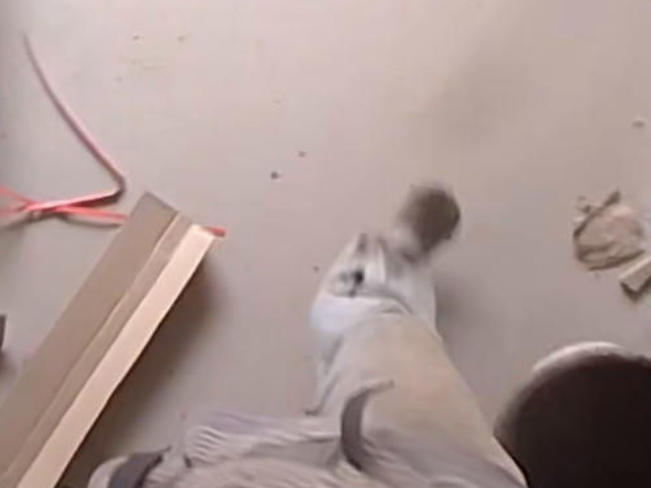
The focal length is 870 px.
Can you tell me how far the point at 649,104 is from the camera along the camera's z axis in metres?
1.425

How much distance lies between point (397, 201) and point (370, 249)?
0.397 feet

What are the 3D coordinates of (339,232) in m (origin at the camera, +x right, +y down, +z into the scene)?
(0.020, -0.018, 1.383)

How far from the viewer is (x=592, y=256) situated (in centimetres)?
139.8

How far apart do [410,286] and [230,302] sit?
292 millimetres

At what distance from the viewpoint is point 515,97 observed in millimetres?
1432

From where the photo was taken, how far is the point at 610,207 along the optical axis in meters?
1.396

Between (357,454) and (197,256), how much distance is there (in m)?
0.782

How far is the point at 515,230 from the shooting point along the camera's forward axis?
4.522ft

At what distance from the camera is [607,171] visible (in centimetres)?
140.1

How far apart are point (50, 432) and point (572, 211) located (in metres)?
0.893

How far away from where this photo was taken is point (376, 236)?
1.325 meters

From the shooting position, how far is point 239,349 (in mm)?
1375

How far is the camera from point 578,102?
4.706ft

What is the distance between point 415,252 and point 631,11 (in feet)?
1.788

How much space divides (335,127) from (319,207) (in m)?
0.131

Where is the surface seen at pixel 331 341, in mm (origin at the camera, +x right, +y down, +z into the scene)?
(6, 118, 1057)

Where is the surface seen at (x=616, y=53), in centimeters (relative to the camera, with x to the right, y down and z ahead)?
(45.4, -30.2, 144.5)
